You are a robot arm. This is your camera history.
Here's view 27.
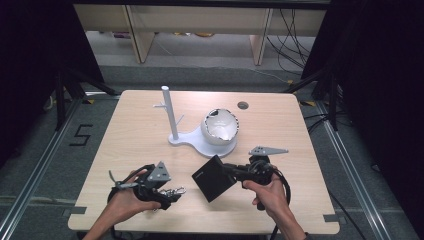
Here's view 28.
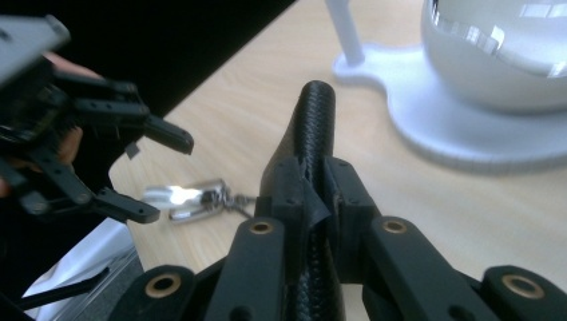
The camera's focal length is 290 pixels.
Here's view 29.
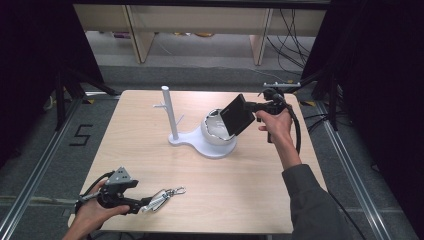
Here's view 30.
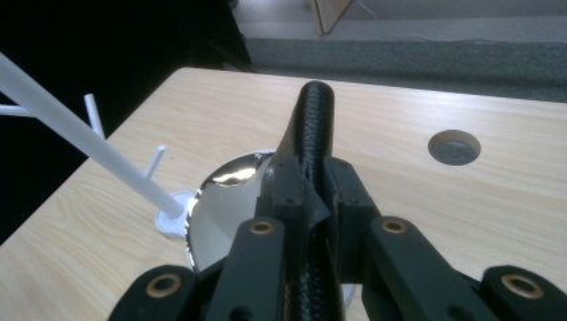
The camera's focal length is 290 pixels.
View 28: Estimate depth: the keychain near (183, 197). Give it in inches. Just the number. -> 12.9
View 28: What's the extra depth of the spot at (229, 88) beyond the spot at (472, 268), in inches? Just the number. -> 11.4
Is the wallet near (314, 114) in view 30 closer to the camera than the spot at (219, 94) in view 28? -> yes
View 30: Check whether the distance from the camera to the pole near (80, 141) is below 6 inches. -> no
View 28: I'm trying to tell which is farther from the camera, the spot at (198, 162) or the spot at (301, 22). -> spot at (301, 22)
